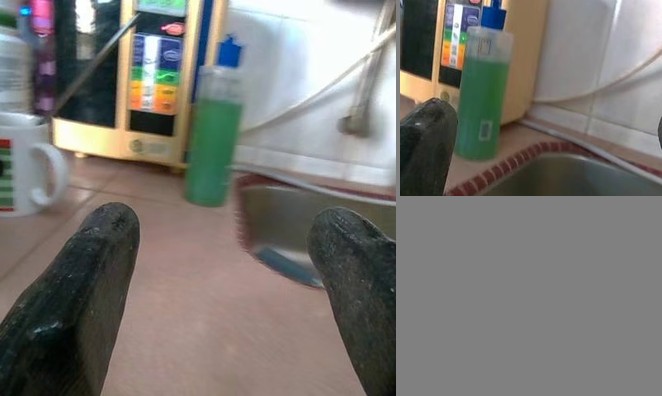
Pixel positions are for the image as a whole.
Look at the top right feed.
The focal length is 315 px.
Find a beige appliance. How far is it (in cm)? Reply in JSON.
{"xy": [524, 14], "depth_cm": 49.8}
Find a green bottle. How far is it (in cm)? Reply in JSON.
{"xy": [482, 92], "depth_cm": 39.4}
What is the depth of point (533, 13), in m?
0.530
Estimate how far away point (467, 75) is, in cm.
39.5
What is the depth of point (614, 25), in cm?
56.1
